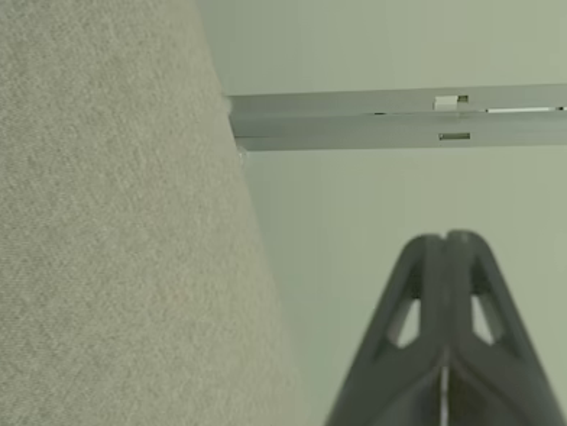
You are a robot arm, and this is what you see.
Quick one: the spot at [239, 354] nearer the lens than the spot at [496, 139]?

Yep.

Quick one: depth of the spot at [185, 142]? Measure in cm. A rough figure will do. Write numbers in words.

Thirty-six centimetres.

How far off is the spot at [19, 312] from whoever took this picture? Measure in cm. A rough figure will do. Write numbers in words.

Twenty-three centimetres.

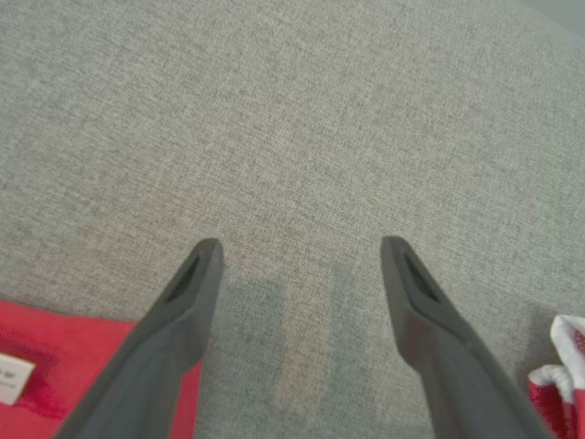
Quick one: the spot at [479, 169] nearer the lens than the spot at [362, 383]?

Nope.

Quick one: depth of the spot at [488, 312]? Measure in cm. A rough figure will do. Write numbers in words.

Seventeen centimetres.

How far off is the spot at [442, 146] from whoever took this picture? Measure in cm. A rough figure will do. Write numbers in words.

Eighteen centimetres.

